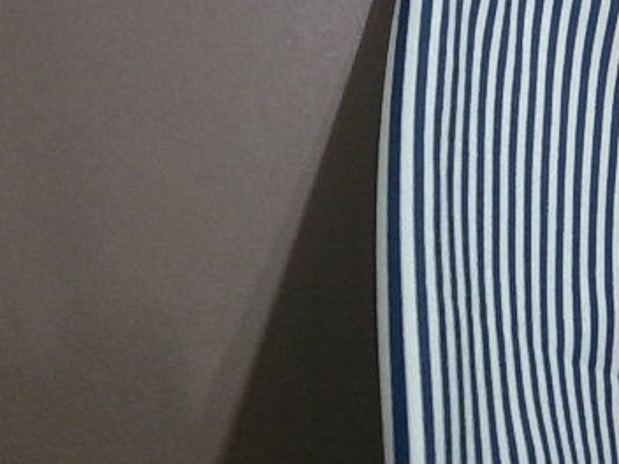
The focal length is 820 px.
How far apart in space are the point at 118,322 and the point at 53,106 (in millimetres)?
52

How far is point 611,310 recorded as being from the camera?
231 mm

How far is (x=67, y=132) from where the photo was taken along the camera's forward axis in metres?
0.194

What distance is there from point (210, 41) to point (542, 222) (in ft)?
0.335

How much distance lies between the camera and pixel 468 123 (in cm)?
22.1

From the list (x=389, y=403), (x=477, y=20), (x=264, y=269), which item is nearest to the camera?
(x=389, y=403)

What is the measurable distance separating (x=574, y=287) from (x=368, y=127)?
7.3 cm

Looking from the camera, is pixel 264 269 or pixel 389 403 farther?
pixel 264 269

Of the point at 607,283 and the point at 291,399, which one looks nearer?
the point at 291,399

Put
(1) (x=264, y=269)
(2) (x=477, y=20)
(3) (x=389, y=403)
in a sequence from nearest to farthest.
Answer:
(3) (x=389, y=403) < (1) (x=264, y=269) < (2) (x=477, y=20)

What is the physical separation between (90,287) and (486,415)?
10.0 cm

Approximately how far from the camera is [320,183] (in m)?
0.214

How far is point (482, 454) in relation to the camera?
0.645 feet

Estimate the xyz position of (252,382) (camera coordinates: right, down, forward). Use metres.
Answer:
(-0.014, 0.037, 0.201)

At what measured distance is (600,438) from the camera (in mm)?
220

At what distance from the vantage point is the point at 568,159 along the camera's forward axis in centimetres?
23.1

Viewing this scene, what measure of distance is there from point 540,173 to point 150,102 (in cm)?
10.8

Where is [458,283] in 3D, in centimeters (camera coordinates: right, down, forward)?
(3.8, 1.3, 20.9)

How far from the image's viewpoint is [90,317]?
19.0 centimetres

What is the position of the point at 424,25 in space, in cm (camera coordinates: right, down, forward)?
(3.2, -5.7, 22.5)

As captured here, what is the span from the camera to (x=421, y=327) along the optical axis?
0.652ft

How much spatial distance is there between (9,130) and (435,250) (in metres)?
0.106

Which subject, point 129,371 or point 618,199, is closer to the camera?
point 129,371
